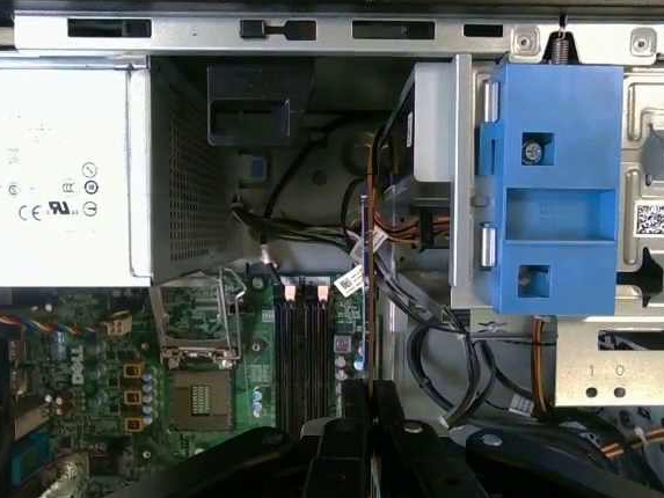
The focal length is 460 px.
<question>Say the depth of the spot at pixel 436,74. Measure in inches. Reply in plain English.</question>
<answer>6.1 inches, roughly.</answer>
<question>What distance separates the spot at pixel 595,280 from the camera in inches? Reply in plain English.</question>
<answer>About 5.9 inches.</answer>
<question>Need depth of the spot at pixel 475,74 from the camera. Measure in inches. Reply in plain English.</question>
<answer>It's roughly 6.1 inches from the lens.</answer>
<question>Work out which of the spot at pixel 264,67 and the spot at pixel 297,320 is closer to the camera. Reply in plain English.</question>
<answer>The spot at pixel 264,67, by the look of it.</answer>
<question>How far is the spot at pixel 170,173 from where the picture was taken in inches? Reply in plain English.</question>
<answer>Approximately 7.1 inches.</answer>
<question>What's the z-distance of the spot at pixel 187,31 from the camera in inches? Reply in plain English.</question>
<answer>Close to 5.9 inches.</answer>
